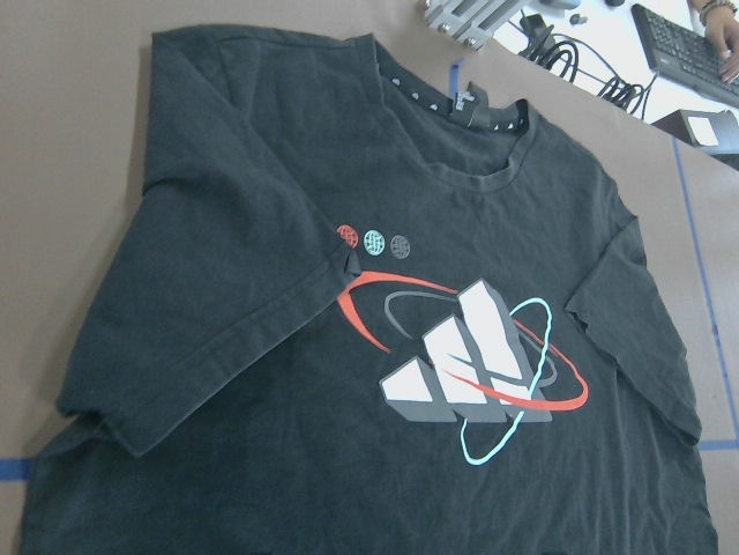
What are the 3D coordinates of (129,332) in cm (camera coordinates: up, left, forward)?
(-2.6, 11.9, 26.7)

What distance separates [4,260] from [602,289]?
47.4cm

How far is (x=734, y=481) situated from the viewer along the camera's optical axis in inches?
22.39

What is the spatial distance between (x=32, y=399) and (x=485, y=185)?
1.204 feet

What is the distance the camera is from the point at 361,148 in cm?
40.6

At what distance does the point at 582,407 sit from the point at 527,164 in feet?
0.750

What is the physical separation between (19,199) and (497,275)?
13.35 inches

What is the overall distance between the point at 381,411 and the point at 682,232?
50.6 cm

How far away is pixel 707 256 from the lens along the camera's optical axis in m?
0.678

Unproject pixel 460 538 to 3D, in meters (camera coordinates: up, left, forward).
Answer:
(-0.172, -0.060, 0.359)

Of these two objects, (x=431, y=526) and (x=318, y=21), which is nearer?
(x=431, y=526)

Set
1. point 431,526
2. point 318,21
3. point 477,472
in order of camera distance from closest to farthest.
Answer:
point 431,526, point 477,472, point 318,21

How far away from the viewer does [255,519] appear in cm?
29.2

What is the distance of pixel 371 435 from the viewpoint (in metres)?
0.346

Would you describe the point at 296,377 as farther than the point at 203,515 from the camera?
Yes

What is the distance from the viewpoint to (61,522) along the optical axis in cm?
24.5

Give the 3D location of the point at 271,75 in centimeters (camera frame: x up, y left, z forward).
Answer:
(14.5, 6.9, 37.9)

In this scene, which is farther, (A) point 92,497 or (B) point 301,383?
(B) point 301,383

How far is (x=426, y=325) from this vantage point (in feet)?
1.303

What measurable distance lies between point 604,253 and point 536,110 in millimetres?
157

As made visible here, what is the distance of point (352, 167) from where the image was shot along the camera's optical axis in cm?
39.7

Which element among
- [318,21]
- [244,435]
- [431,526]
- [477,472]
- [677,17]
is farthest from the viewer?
[677,17]

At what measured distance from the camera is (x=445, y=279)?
0.419 metres
